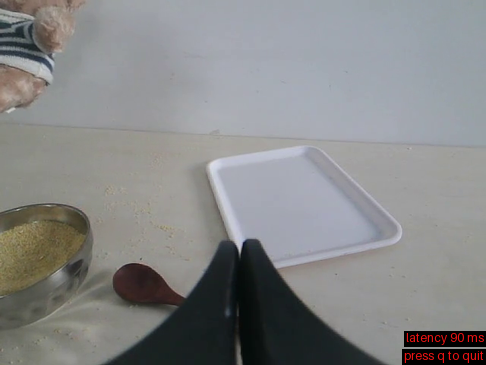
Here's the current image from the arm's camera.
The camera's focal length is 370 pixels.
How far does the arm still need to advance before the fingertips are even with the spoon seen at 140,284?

21.1 centimetres

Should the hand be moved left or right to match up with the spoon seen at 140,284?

left

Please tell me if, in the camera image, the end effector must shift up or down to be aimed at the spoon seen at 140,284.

down

